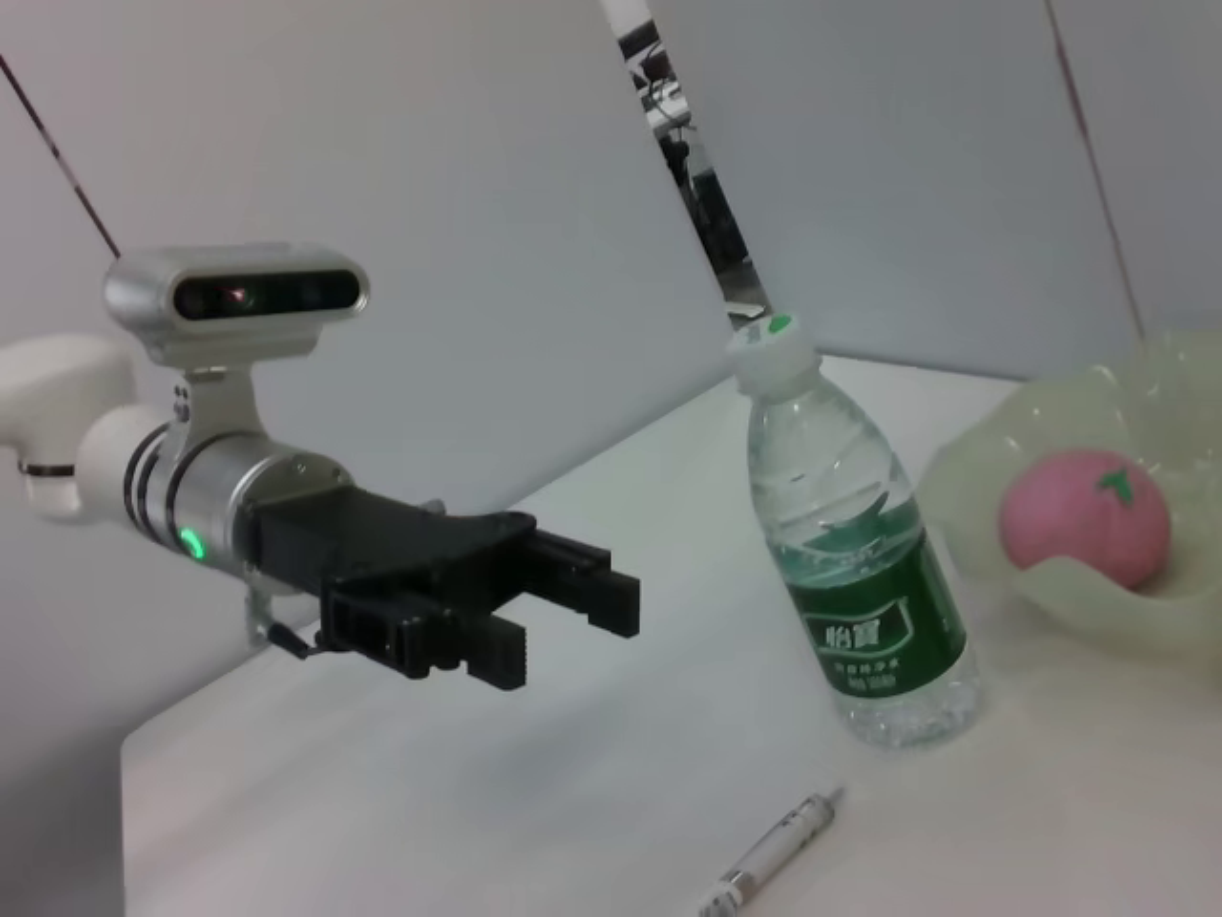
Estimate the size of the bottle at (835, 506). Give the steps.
True size ≈ 18.4 cm
Endpoints: (756, 320), (934, 740)
Size in pixels = √((934 − 756)² + (740 − 320)²) = 456 px
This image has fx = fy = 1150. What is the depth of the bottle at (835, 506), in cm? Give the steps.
Depth = focal length × true size ÷ size in pixels = 1150 × 18.4 ÷ 456 = 46.4 cm
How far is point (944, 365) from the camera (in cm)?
81.5
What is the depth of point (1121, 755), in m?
0.422
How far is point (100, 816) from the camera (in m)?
0.843
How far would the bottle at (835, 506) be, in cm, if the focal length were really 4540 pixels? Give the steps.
Depth = focal length × true size ÷ size in pixels = 4540 × 18.4 ÷ 456 = 183.2 cm
